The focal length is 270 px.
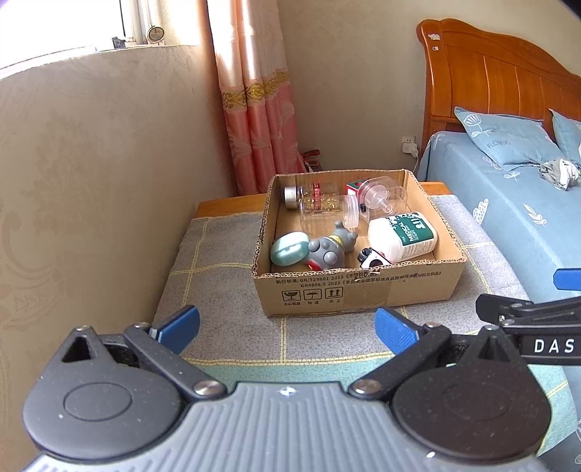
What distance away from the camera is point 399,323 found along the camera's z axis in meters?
0.11

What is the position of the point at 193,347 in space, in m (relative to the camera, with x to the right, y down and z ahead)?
(-0.119, 0.130, 0.310)

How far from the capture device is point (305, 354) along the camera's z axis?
294 millimetres

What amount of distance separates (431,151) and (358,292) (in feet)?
3.91

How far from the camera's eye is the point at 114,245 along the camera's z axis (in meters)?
0.30

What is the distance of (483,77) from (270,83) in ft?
3.81

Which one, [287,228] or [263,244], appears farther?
[287,228]

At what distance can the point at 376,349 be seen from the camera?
285 mm

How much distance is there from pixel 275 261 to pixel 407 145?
1366 millimetres

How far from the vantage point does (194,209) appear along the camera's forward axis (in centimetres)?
56.7

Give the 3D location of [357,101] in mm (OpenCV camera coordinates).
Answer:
(370, -754, 1257)

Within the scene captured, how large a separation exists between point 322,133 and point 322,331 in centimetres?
129.0

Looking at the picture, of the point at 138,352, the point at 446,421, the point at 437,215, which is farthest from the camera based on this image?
the point at 437,215

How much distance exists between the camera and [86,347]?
0.243 feet

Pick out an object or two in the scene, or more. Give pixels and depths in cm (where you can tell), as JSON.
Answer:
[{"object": "wall", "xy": [90, 181], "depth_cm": 25.1}, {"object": "pink curtain", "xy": [261, 120], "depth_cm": 71.1}, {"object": "mat", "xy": [225, 291], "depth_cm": 37.0}, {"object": "clear round container", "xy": [381, 196]}, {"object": "white medical cotton bottle", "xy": [403, 234], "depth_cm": 33.8}, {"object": "open cardboard box", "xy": [349, 291], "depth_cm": 29.8}]

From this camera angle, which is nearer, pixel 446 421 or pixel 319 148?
pixel 446 421

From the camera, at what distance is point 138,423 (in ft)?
0.14

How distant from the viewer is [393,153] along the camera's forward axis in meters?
1.44
